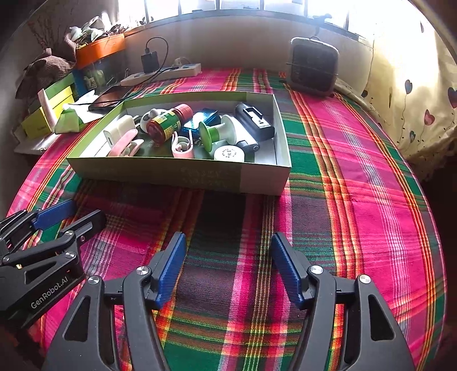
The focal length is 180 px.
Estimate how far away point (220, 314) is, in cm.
9.1
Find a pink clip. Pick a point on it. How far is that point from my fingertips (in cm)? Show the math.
Where the fingertips would meet: pixel (228, 239), depth: about 12.9 cm
Pink clip: pixel (181, 146), depth: about 17.2 cm
Forward = object depth - fingertip depth = 17.2 - 12.9 = 4.3 cm
Right of the fingertips: about -4.8 cm
Down from the fingertips: about -8.3 cm
Distance = sqrt(forward^2 + right^2 + down^2) = sqrt(4.3^2 + (-4.8)^2 + (-8.3)^2) = 10.5 cm
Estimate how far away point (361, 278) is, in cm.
5.8
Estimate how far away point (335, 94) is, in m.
0.347
